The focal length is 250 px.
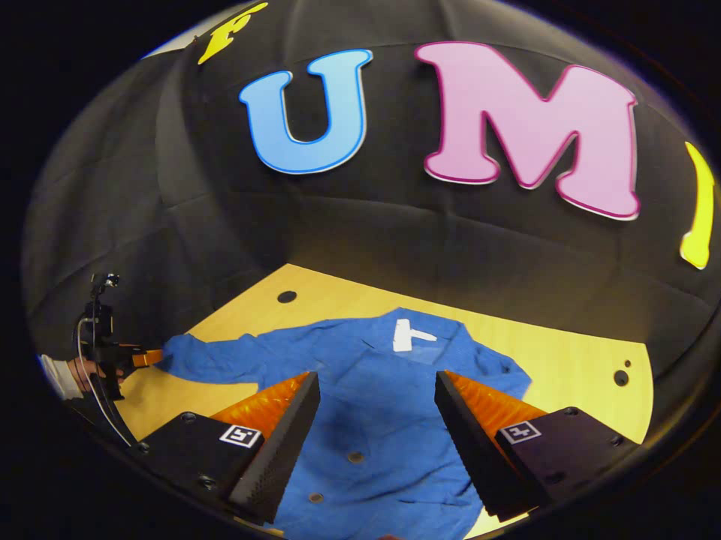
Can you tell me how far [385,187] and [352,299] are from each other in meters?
0.311

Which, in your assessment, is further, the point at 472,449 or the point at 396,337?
the point at 396,337

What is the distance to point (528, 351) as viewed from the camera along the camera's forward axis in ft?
1.230

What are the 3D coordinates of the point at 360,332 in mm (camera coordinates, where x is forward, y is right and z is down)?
(482, -2, 146)

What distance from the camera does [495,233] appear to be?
1.184ft

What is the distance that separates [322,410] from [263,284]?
1.491 ft

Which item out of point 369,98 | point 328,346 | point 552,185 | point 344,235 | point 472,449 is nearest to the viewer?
point 472,449

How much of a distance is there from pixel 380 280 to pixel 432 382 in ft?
1.034

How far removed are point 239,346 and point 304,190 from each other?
40.6 cm

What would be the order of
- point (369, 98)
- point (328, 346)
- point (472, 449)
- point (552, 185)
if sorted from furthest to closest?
point (328, 346) → point (369, 98) → point (552, 185) → point (472, 449)

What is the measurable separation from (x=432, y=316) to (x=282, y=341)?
0.329 metres

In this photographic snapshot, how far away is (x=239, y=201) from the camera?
62.4 centimetres

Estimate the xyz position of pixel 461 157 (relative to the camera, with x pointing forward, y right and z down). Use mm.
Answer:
(302, 148, -194)

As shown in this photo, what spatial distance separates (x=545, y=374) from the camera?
0.312 m

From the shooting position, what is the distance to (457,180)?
0.334m

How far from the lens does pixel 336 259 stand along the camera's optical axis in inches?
24.21

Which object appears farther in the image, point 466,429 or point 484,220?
point 484,220

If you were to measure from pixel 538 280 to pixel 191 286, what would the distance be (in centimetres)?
97.4

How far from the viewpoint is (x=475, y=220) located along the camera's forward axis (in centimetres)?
36.7

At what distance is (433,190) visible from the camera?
368mm

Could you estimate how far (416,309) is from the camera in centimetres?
54.2

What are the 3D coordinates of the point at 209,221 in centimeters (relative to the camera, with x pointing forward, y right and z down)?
(65.5, -48.6, -17.9)

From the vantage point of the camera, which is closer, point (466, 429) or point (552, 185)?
point (466, 429)
